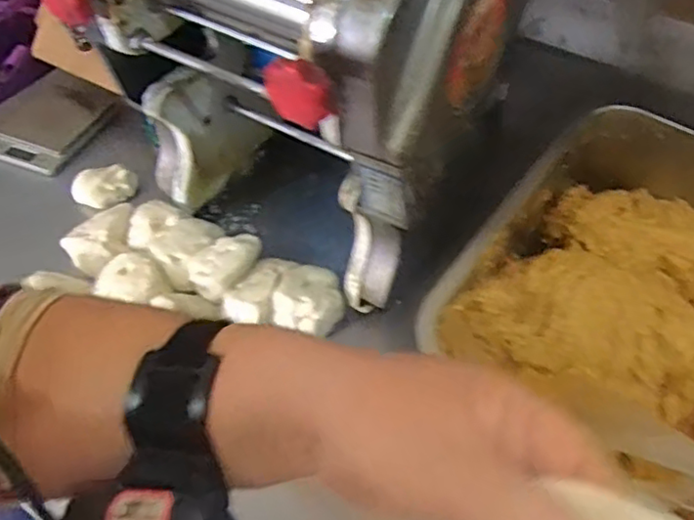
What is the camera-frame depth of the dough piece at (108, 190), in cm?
72.3
